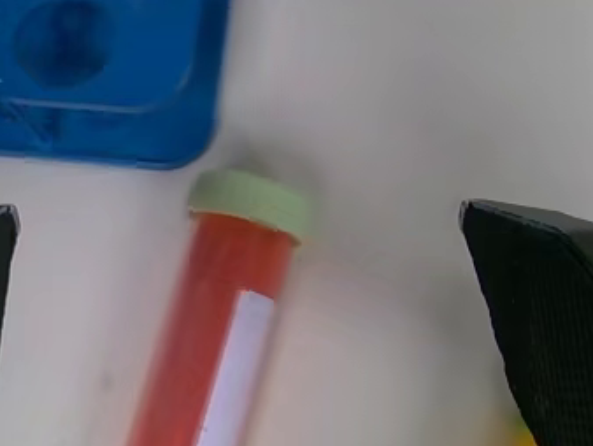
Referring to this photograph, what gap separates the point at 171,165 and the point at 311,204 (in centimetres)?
4.4

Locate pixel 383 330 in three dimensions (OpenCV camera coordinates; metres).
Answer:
(0.024, 0.030, 0.201)

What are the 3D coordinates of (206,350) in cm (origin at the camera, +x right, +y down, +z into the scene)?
(-2.3, 3.3, 17.9)

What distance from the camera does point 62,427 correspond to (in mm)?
191

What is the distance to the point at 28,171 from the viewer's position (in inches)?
8.27

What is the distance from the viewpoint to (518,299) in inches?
3.73

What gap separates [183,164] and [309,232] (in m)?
0.04

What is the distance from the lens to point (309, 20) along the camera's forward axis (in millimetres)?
223

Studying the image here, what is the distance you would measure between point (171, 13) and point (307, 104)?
55mm

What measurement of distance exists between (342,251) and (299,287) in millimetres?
16

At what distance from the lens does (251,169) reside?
211mm

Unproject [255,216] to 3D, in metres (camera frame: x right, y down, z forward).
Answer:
(-0.011, -0.002, 0.184)

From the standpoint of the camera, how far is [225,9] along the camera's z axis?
0.720 feet

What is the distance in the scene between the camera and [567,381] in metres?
0.08

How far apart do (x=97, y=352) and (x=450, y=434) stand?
9.9cm

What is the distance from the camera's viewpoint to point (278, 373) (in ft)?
0.65

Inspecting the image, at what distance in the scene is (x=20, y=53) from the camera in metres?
0.18

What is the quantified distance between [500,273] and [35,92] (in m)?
0.12
